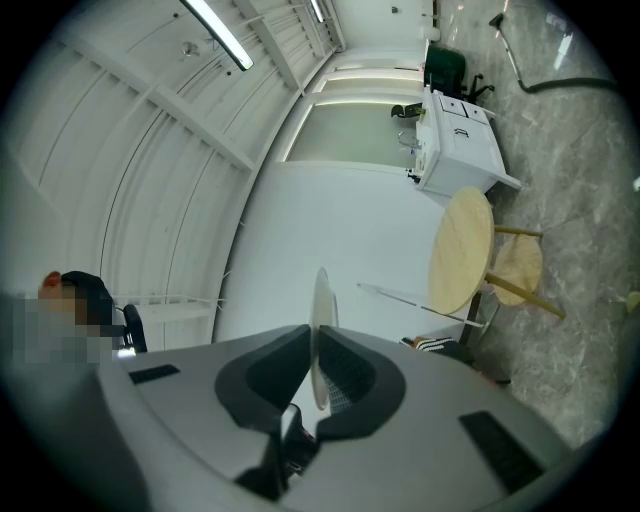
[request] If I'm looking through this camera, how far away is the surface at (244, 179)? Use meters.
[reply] 1.627 meters.
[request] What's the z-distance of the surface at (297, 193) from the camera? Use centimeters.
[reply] 155.8 centimeters.
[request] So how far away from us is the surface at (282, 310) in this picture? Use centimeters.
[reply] 140.2 centimeters.
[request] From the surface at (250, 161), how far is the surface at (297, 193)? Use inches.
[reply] 29.4 inches.
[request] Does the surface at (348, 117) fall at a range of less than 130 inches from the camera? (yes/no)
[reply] Yes.
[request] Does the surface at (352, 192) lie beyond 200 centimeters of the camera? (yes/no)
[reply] No.
